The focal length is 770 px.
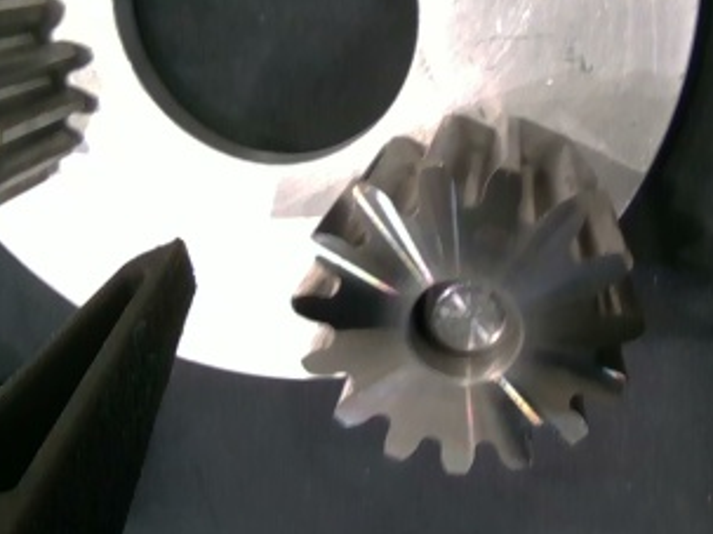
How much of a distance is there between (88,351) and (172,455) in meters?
0.083

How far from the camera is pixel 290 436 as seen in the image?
0.170 metres

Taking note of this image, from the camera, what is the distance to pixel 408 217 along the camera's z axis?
10.0cm

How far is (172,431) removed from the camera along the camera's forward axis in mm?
175

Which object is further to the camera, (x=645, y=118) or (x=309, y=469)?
(x=309, y=469)

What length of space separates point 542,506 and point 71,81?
0.420 ft

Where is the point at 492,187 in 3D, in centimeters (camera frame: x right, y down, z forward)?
(1.8, -1.0, 9.9)

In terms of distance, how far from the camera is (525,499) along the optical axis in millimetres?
167

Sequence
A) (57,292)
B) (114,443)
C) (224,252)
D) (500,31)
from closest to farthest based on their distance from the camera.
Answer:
(114,443)
(500,31)
(224,252)
(57,292)

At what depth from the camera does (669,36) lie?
0.382 feet

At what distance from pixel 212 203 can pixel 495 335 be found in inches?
2.36

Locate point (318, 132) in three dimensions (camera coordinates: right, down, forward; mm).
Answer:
(-6, -24, 138)

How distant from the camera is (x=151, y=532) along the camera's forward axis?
0.617 feet

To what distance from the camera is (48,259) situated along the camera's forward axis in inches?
5.89

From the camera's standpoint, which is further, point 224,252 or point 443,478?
point 443,478

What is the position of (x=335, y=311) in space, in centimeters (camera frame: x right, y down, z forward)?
(-0.3, 0.6, 10.5)

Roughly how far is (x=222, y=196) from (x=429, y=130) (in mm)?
38

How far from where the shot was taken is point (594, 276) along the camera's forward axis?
9.6cm

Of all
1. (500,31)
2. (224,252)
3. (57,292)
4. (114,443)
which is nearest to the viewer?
(114,443)

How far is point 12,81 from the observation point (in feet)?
0.395

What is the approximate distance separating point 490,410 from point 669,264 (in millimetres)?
58

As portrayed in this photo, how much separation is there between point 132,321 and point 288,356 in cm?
4.8

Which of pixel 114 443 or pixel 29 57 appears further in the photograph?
pixel 29 57
